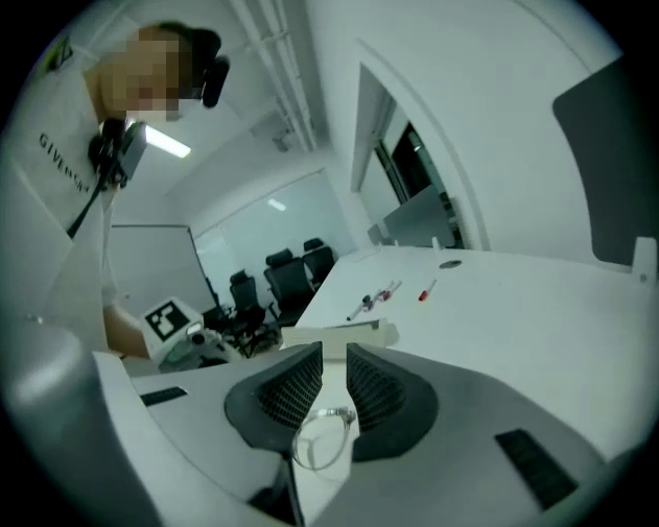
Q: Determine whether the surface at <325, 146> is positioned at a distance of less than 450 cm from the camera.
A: Yep.
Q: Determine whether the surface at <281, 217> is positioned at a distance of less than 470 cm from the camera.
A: Yep.
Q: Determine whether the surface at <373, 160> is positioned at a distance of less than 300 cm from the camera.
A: Yep.
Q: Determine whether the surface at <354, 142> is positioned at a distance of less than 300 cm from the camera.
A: Yep.
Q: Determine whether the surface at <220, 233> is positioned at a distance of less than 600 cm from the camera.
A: Yep.
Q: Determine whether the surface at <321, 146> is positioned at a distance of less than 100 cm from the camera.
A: Nope.
